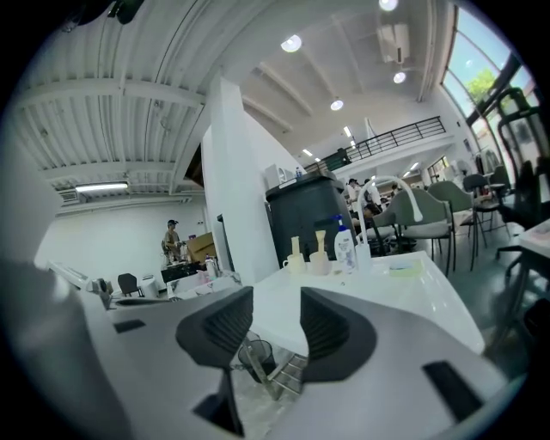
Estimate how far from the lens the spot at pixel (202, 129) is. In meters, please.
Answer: 1.433
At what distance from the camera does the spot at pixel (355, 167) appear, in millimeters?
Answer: 4663
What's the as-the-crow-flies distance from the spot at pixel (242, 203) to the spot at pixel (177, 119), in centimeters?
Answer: 187.5
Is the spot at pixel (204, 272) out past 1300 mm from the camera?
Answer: nope
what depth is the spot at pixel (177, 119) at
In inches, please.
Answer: 50.7
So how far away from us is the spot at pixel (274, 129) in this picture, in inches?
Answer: 200.8
